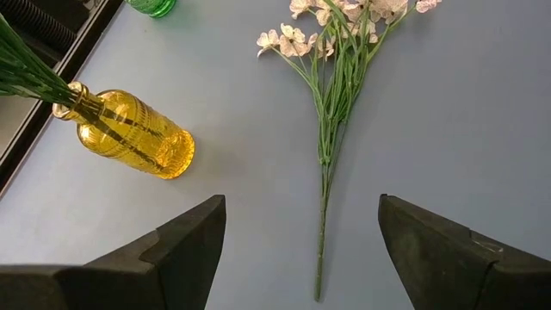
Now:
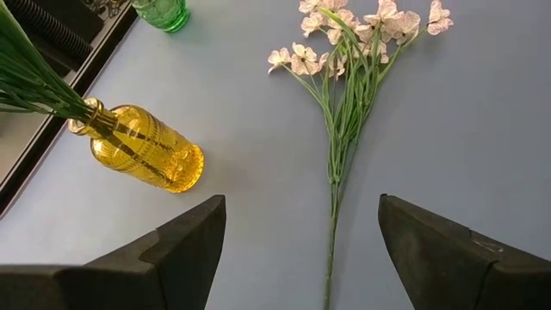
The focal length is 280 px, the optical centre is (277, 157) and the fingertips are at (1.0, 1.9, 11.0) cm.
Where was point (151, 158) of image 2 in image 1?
[139, 143]
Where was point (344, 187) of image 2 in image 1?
[334, 168]
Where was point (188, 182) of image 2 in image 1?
[179, 168]
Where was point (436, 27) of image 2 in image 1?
[425, 5]
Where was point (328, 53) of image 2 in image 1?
[317, 34]
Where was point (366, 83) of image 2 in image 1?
[355, 64]
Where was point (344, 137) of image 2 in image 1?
[334, 118]
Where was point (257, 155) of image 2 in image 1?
[248, 139]
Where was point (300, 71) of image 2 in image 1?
[288, 53]
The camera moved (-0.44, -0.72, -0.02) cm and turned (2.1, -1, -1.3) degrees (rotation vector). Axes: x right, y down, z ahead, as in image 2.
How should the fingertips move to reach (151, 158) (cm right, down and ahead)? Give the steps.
Same point in image 1: (139, 143)
Lens distortion: small
Without the rotation = (139, 143) rotated by (-2.1, 1, 1.3) degrees = (145, 150)
Disparity in y = 150 - 158 = -8 px, too small to triangulate
Estimated depth ~ 26.5 cm
Right of the camera ~ -12.1 cm
Down from the camera ~ 0.0 cm
Offset = (right, down, depth) - fingertips = (-12.1, 0.0, 26.5) - (1.0, 1.9, 11.0) = (-13.1, -1.9, 15.5) cm
Would closing now pinch that exact spot? no
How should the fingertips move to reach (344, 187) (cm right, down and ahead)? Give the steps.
Same point in image 1: (334, 168)
Lens distortion: small
Without the rotation = (334, 168) rotated by (-2.1, 1, 1.3) degrees = (339, 180)
Disparity in y = 180 - 187 = -7 px, too small to triangulate
Estimated depth ~ 25.4 cm
Right of the camera = (x - centre x) * depth / focal length = (344 - 277) * 25.4 / 280 = 6.1 cm
Down from the camera = (y - centre y) * depth / focal length = (187 - 157) * 25.4 / 280 = 2.7 cm
Offset = (right, down, depth) - fingertips = (6.1, 2.7, 25.4) - (1.0, 1.9, 11.0) = (5.1, 0.8, 14.4) cm
Would closing now pinch that exact spot? no
